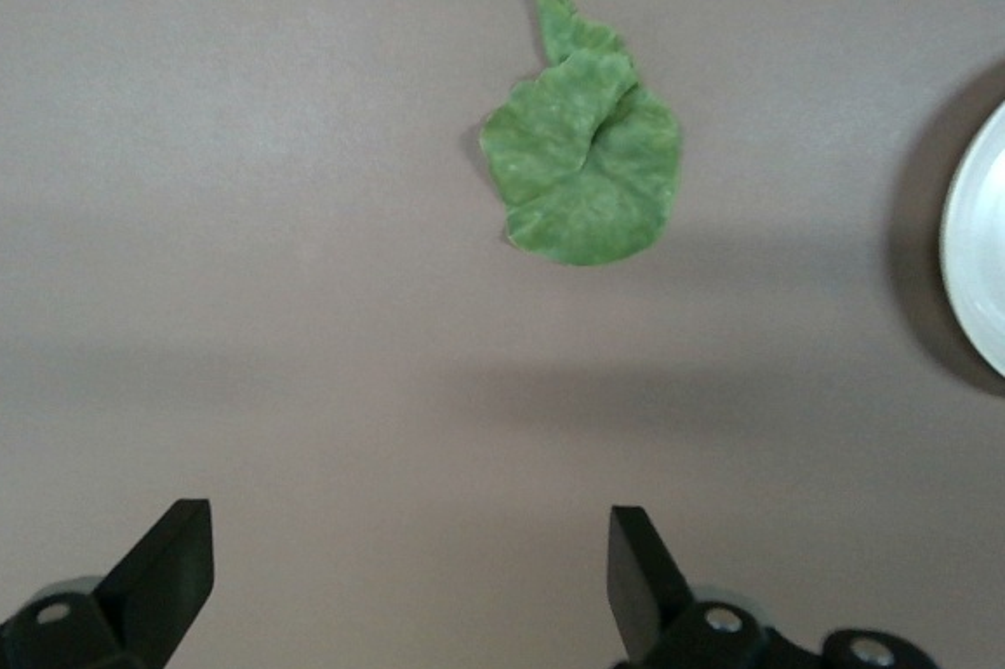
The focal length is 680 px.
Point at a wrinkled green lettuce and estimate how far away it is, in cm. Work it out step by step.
Position in the image: (581, 146)
Edges: (542, 253), (625, 51)
Apparent span = sqrt((625 - 542)^2 + (253 - 51)^2) = 218 px
Physical span ≈ 11.4 cm
Depth = focal length * physical span / apparent span = 680 * 11.4 / 218 = 35.6 cm
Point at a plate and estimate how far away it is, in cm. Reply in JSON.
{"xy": [972, 237], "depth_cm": 35.4}
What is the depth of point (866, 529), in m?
0.39
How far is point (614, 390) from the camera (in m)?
0.39
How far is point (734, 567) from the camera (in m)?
0.40
